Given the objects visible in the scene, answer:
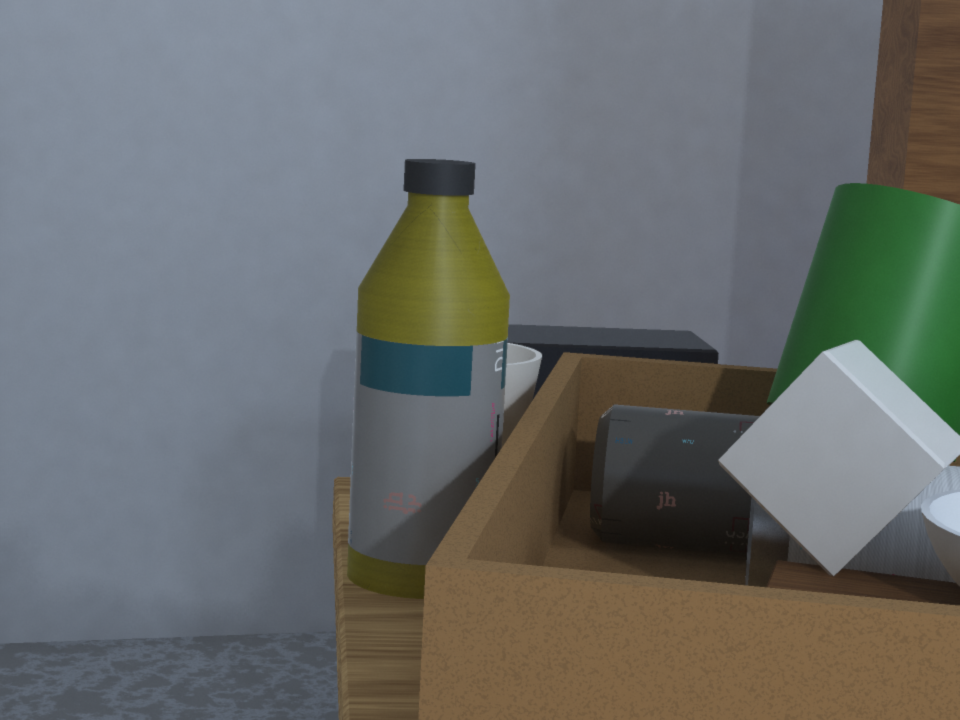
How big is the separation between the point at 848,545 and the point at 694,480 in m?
0.149

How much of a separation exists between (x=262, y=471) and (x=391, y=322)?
8.508 ft

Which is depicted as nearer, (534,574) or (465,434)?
(534,574)

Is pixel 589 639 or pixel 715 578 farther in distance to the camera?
pixel 715 578

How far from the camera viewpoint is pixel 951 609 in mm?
493

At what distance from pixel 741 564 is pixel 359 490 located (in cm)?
18.5

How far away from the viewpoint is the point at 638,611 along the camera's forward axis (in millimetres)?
502

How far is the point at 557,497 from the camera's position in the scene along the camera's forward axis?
80.9 cm

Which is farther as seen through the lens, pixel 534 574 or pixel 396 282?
pixel 396 282

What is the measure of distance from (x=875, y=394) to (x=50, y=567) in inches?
108.85

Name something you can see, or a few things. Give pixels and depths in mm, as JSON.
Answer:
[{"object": "bottle", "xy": [424, 380], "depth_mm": 698}]

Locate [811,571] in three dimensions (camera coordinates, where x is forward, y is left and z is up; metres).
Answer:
(0.630, -0.124, -0.079)

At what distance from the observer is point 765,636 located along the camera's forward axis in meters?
0.497

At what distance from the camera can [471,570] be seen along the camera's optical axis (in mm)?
507

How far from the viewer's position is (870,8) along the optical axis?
3.395 metres

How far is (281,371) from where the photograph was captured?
3.227m

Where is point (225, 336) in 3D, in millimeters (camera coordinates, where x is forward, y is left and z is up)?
(3187, 480, 44)

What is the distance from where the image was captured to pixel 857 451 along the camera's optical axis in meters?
0.617
